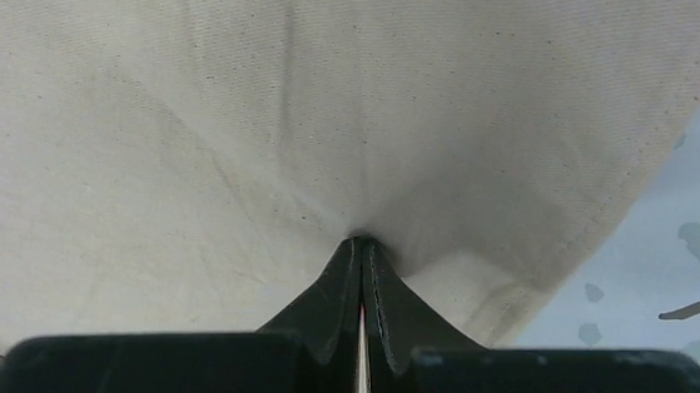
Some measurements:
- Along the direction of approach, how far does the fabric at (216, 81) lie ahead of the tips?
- ~1.6 cm
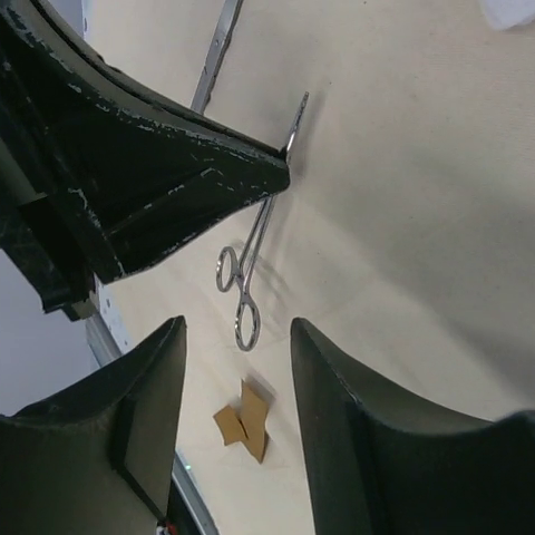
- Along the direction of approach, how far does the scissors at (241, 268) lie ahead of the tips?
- ~8.4 cm
